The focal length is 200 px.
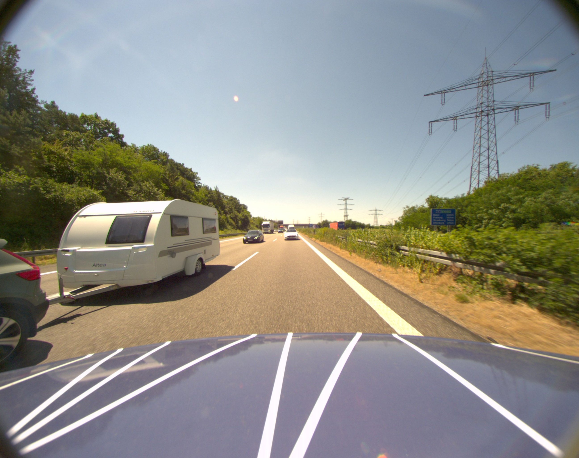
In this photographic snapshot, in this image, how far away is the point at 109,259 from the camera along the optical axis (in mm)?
4762

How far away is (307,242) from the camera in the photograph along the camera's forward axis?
2189cm

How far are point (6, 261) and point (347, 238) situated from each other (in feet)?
46.9

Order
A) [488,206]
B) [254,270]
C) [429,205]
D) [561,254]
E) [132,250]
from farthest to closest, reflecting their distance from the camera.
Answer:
[429,205] > [488,206] > [254,270] > [132,250] > [561,254]

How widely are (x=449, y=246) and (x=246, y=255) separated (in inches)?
406

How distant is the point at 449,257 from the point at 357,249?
20.0 ft

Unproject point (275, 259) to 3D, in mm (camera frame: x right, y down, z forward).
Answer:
(-791, 1503, 10664)

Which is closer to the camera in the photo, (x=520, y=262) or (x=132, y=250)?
(x=520, y=262)

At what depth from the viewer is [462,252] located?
490 cm

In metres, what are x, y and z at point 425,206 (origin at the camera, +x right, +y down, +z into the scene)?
(32.85, -5.92, 49.40)

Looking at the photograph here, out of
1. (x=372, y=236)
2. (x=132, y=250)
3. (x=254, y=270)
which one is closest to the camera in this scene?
(x=132, y=250)

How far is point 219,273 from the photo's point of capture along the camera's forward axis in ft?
25.6

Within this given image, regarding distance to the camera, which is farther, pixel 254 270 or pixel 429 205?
pixel 429 205

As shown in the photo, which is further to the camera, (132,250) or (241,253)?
(241,253)

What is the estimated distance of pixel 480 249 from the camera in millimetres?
4403

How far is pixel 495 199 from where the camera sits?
2677cm

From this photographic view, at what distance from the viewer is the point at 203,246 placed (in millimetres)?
7473

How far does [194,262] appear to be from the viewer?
672 cm

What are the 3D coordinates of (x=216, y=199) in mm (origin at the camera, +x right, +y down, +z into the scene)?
(-21409, -9269, 58899)

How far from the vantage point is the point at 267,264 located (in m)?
9.43

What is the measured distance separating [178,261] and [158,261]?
0.85 m

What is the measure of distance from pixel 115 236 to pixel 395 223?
5820 centimetres

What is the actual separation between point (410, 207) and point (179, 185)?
54.9 metres
